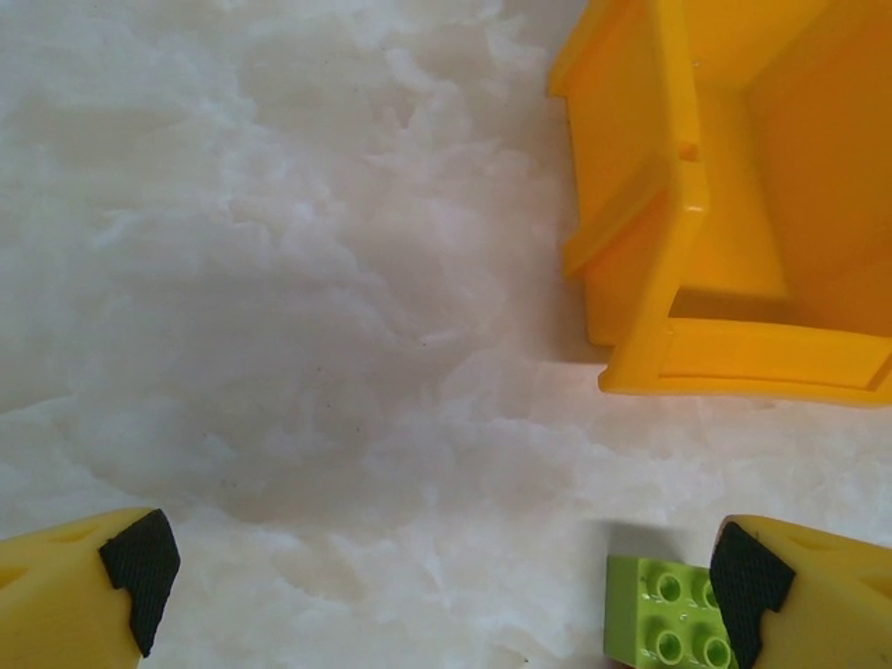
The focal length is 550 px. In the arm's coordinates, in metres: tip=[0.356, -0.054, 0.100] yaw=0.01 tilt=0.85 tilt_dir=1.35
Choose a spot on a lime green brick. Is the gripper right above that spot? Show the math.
Lime green brick: pixel (661, 616)
Spot straight below the gripper: (367, 542)
Gap right in the picture ≈ 0.088 m
Gap up in the picture ≈ -0.021 m
Picture right, in the arm's axes = (cos(yaw), sin(yaw)) = (cos(0.01), sin(0.01)) = (1.000, 0.010)
Picture up, in the arm's axes = (-sin(yaw), cos(yaw)) = (-0.010, 1.000)
Move = gap right * picture right + gap up * picture up = 0.088 * (1.000, 0.010) + (-0.021) * (-0.010, 1.000) = (0.088, -0.020) m
Goal = tip + move = (0.356, -0.054) + (0.088, -0.020) = (0.444, -0.074) m
Distance to move = sqrt(0.088^2 + (-0.020)^2) = 0.090 m
Lined up (within 0.02 m)? 0.090 >= 0.02, so no
